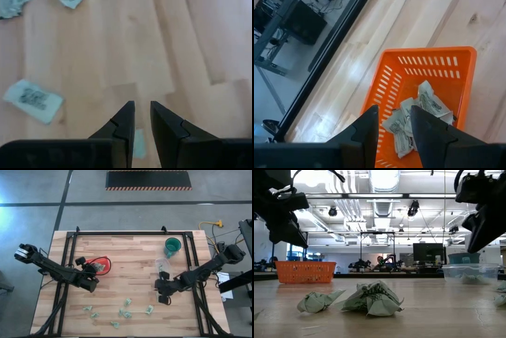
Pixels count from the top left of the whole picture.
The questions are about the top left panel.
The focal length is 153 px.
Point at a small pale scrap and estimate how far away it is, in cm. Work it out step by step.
Location: (139, 139)
Opposite edges: (139, 129), (139, 158)
Size in the image = 158 - 129 = 29 px
Real size: about 3.1 cm
Depth = focal length * real size / size in the image = 153 * 3.1 / 29 = 16.4 cm
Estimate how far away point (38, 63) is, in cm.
19.1
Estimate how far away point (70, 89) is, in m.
0.182
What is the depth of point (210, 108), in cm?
17.2
